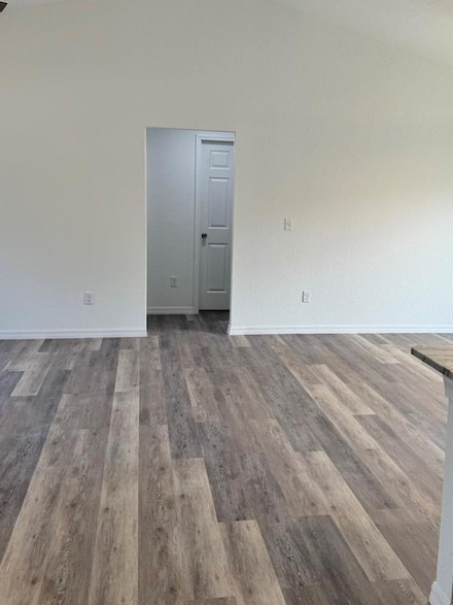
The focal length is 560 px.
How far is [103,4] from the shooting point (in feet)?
16.5

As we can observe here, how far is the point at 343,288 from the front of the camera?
19.0 feet

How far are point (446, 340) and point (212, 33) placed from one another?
3.80 metres

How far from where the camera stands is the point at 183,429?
350cm

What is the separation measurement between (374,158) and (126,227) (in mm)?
2595

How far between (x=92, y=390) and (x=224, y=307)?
306 cm

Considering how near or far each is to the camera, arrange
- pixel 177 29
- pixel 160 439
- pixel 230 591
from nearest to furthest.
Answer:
1. pixel 230 591
2. pixel 160 439
3. pixel 177 29

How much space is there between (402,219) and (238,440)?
339cm

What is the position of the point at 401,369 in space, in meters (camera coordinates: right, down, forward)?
(1.48, 0.57, 4.70)

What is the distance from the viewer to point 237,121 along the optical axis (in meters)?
5.38

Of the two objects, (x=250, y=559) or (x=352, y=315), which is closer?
(x=250, y=559)

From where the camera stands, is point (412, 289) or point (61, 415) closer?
point (61, 415)

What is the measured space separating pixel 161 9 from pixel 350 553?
15.7 ft

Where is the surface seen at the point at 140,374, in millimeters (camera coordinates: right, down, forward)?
(-671, 562, 4503)

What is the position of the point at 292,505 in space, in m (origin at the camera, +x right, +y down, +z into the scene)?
(0.32, 0.95, 2.68)

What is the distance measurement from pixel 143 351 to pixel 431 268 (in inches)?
123

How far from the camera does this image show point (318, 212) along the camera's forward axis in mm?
5620

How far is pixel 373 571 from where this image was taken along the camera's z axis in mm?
2208

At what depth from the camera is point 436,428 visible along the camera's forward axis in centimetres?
356

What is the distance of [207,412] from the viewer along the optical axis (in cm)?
376

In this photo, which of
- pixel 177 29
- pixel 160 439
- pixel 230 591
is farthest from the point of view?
pixel 177 29

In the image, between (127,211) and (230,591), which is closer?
(230,591)

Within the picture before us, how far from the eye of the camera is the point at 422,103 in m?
5.52
